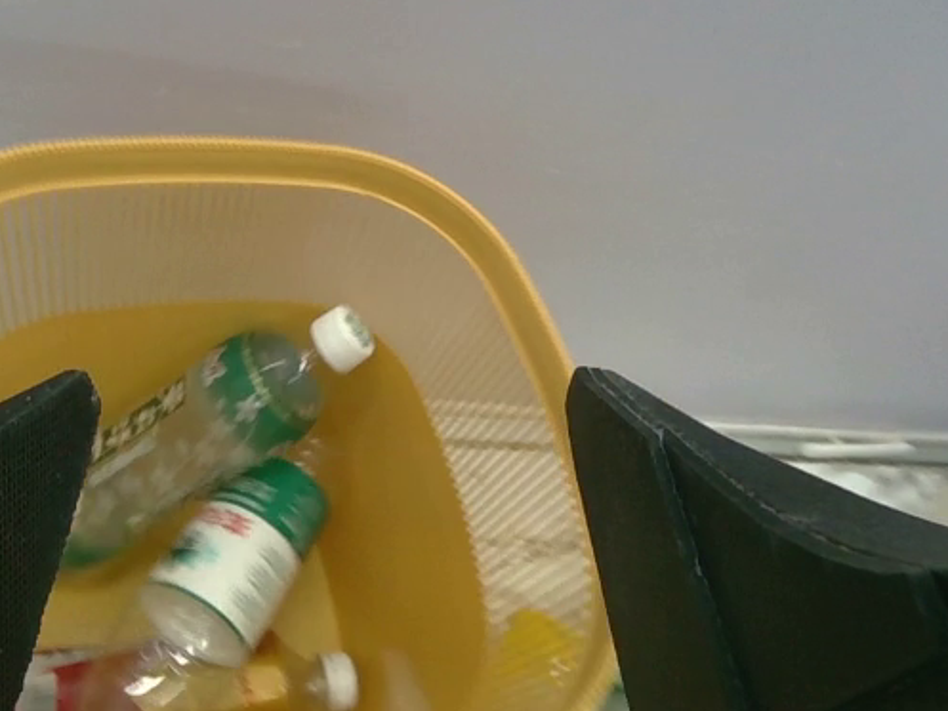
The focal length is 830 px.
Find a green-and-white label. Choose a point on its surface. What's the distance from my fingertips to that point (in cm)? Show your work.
Where the fingertips would meet: pixel (329, 386), depth ≈ 14.9 cm
Green-and-white label: pixel (241, 548), depth ≈ 39.2 cm
Ahead = object depth − fingertip depth = 39.2 − 14.9 = 24.3 cm
Right of the fingertips ≈ -5.4 cm
Down from the fingertips ≈ 10.7 cm
Straight-line distance = √(ahead² + right² + down²) = √(24.3² + (-5.4)² + 10.7²) = 27.1 cm
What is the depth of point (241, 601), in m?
0.38
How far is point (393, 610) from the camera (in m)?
0.43
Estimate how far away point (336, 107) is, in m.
0.40
